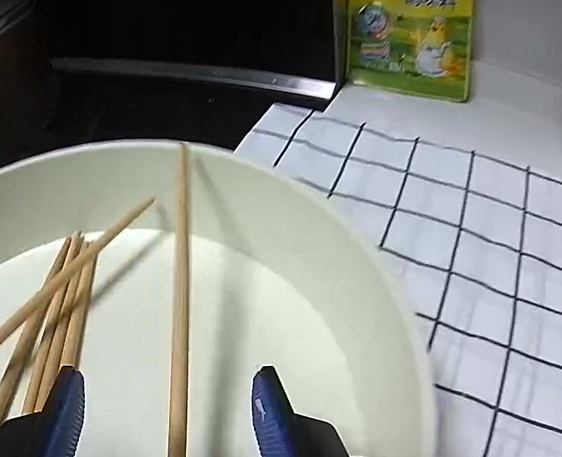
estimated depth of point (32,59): 27.8 centimeters
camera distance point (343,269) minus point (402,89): -25.0 centimeters
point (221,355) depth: 21.0 centimeters
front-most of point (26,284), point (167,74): point (26,284)
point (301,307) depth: 22.8 centimeters
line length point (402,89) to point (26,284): 38.2 centimeters
